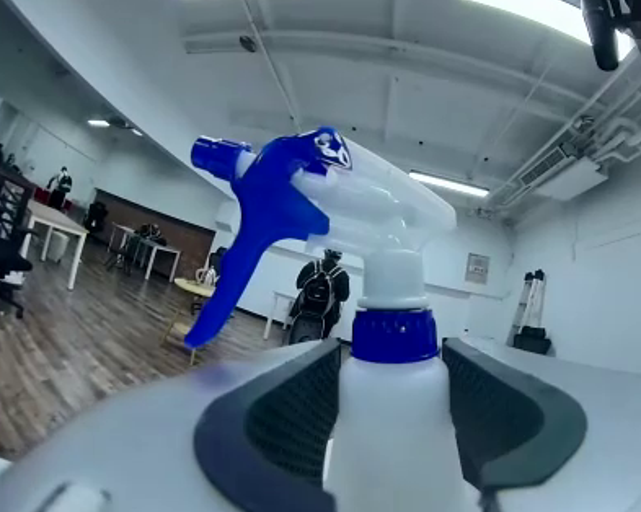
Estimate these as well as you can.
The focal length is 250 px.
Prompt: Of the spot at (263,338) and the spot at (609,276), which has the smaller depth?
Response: the spot at (609,276)

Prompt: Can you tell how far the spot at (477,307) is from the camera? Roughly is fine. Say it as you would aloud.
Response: three hundred eighty centimetres

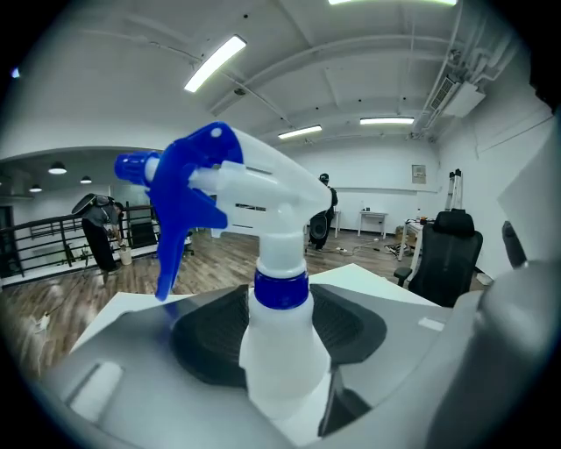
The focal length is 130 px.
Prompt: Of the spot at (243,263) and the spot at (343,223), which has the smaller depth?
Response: the spot at (243,263)

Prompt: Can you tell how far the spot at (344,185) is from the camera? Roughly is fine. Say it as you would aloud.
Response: three hundred seventy-three centimetres

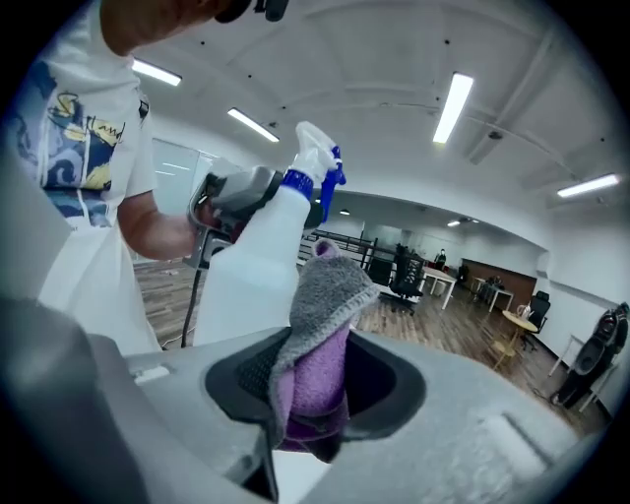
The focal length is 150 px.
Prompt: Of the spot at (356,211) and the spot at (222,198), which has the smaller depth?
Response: the spot at (222,198)

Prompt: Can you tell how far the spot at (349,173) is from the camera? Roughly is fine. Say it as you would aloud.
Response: three hundred eight centimetres

